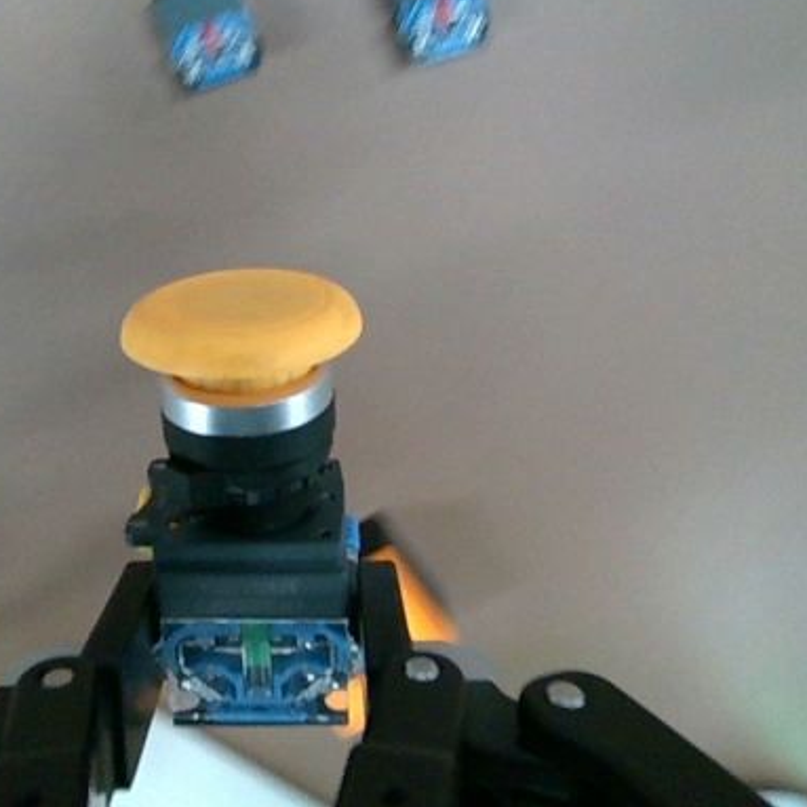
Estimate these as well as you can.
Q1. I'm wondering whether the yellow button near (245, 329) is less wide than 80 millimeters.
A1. Yes.

